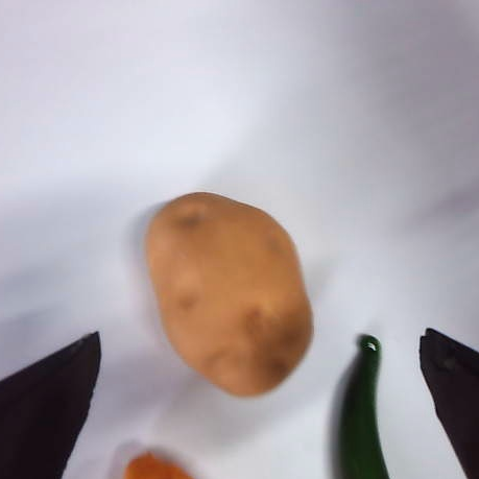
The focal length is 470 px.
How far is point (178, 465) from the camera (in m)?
0.217
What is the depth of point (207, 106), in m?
0.277
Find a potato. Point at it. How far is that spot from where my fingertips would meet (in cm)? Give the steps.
Where the fingertips would meet: at (262, 347), depth ≈ 13.3 cm
Potato: at (223, 263), depth ≈ 18.6 cm
Forward = object depth − fingertip depth = 18.6 − 13.3 = 5.3 cm
Right of the fingertips ≈ -1.5 cm
Down from the fingertips ≈ -2.2 cm
Straight-line distance = √(forward² + right² + down²) = √(5.3² + (-1.5)² + (-2.2)²) = 5.9 cm
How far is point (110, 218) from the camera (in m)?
0.242
